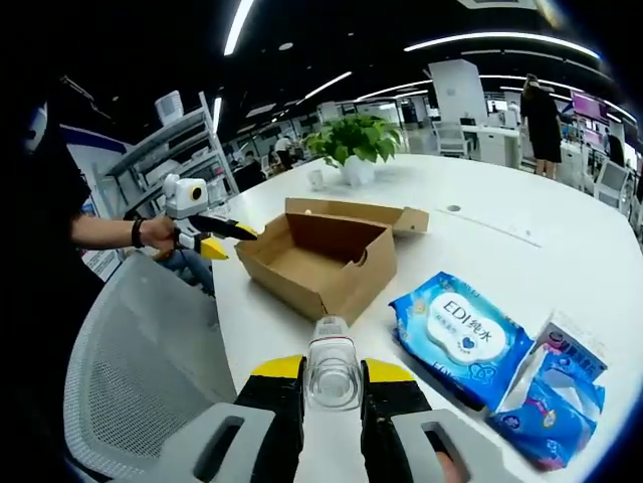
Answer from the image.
camera-to-surface at (255, 199) distance - 1175mm.
viewer distance to the blue wipes pack at pixel (461, 333) - 196mm.
the surface at (370, 111) range from camera - 5023mm.
farthest of the surface at (225, 378) and the surface at (350, 228) - The surface at (350, 228).
the surface at (273, 367) vs the surface at (345, 425) farther - The surface at (345, 425).
viewer distance to the surface at (404, 321) - 235mm.
